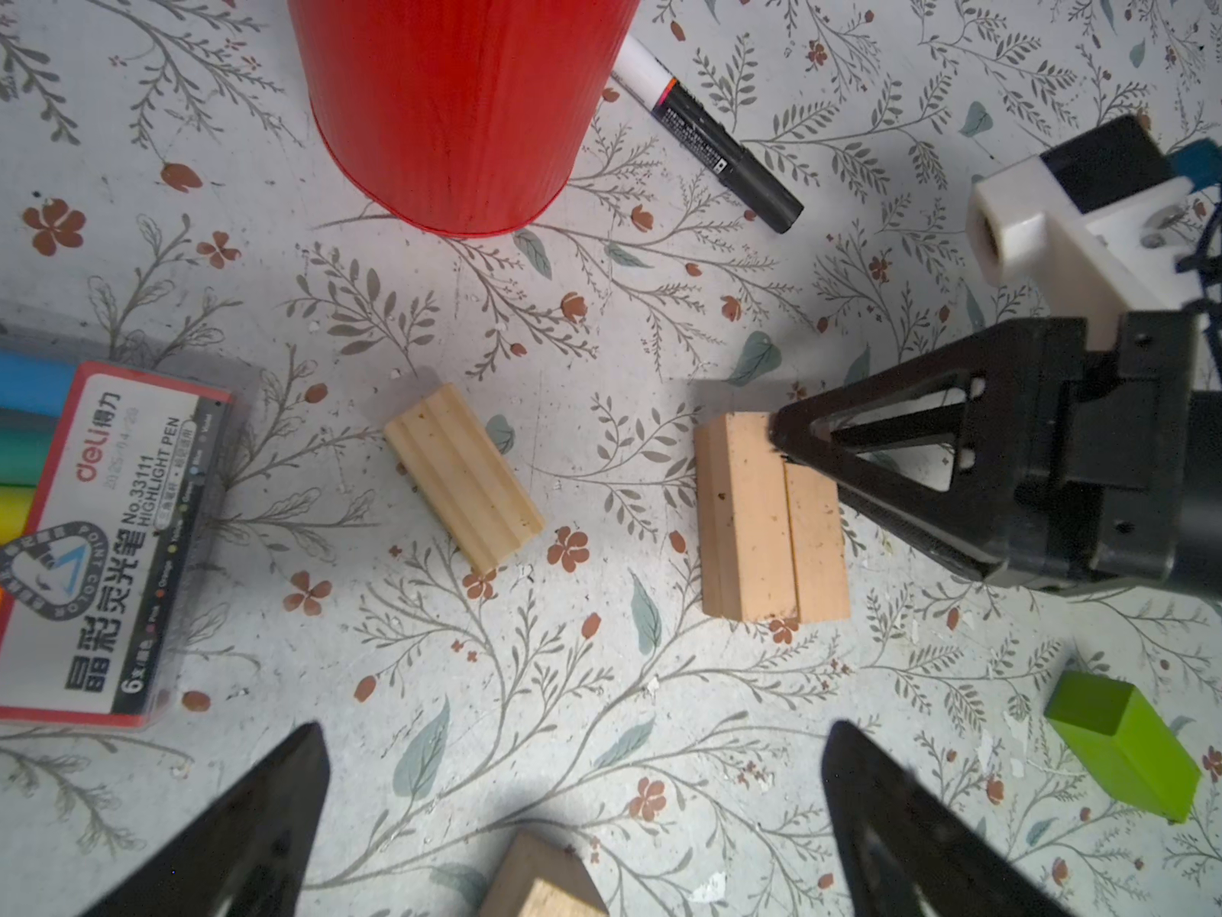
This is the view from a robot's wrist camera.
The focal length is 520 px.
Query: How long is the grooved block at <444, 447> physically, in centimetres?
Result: 5.9
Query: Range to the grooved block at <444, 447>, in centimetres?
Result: 18.1
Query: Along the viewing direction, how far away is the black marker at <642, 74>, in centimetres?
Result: 22.5
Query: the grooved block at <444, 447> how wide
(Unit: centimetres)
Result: 2.9
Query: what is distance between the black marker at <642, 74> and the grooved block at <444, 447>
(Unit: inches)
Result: 6.9
